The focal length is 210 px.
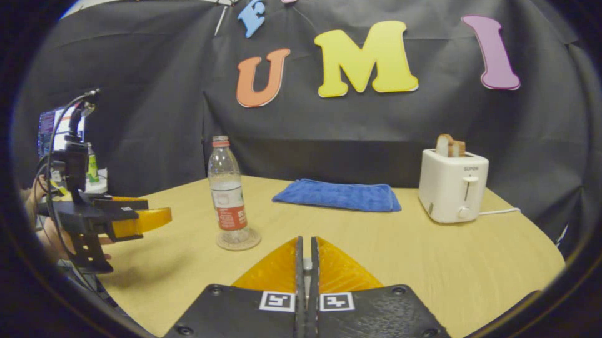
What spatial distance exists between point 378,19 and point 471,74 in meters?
0.405

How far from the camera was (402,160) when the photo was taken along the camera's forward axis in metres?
0.572

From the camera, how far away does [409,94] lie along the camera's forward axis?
50.6 cm

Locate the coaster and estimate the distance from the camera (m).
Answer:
(238, 240), 0.360 m

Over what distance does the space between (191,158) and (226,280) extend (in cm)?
101.6

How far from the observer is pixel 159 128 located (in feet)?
2.909

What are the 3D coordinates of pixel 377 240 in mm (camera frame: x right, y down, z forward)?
(144, 161, 343)

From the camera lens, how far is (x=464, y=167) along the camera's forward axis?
29.5cm

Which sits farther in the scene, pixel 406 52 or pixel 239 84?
pixel 239 84

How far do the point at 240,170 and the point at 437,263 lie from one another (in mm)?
922

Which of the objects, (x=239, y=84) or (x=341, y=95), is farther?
(x=239, y=84)

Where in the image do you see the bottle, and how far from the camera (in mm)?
(227, 200), 333 mm

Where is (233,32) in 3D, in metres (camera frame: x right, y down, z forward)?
(-0.450, -0.965, 0.922)

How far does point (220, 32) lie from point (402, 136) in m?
1.344

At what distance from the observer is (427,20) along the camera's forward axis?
14.80 inches

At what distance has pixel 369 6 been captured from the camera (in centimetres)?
48.3

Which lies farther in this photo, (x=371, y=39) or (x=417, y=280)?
(x=371, y=39)

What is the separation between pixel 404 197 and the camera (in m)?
0.542

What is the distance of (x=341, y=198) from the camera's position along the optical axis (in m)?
0.535
